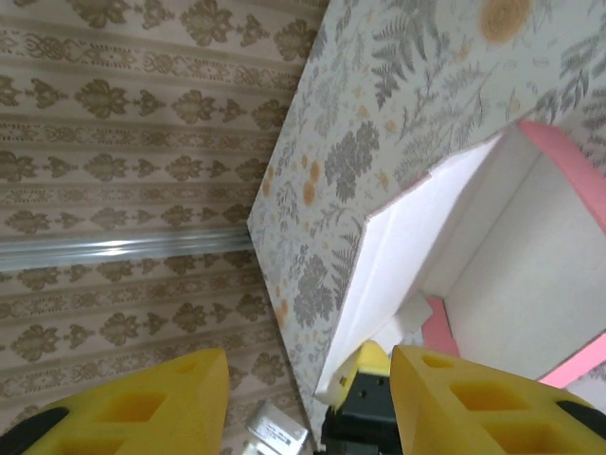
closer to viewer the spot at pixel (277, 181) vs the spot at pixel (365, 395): The spot at pixel (365, 395)
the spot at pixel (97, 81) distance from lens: 52 cm
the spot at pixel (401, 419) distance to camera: 9 cm
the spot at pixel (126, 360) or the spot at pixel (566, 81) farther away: The spot at pixel (126, 360)
